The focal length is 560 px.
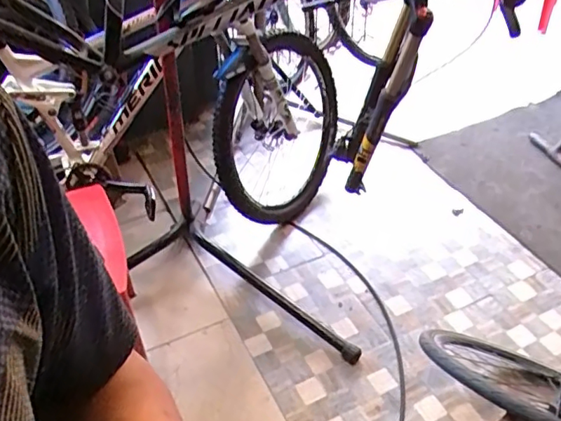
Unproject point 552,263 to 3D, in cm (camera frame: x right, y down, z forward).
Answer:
(94.8, 18.4, 193.4)

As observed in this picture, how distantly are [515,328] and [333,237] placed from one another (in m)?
0.677

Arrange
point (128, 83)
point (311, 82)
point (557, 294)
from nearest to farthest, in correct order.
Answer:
point (128, 83)
point (557, 294)
point (311, 82)

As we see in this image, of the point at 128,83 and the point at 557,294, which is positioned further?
the point at 557,294

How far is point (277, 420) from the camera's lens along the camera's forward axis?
1.502 meters

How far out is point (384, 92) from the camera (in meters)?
1.218

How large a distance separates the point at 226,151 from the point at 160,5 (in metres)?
0.551

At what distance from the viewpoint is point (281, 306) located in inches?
67.99

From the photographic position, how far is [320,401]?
1519 millimetres

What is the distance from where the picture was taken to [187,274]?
72.64 inches

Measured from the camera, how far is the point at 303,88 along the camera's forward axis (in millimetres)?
2335

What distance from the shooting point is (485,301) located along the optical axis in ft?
5.726

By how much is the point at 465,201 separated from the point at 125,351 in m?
1.892

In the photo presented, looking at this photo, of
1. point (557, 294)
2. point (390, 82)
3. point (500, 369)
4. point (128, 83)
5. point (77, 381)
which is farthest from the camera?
point (557, 294)

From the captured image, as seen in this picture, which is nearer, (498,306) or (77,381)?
(77,381)

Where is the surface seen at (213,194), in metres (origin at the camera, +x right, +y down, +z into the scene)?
(-0.247, -0.058, 2.055)

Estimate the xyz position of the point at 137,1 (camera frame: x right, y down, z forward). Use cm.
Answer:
(-36.2, -53.1, 141.0)

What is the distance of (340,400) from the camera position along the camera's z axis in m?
1.525

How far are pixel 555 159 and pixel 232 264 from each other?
1.372 metres

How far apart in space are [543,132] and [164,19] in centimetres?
175.5

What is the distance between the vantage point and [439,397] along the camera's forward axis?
1.524 m

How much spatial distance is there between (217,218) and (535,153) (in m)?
1.292

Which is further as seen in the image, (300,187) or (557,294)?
(300,187)
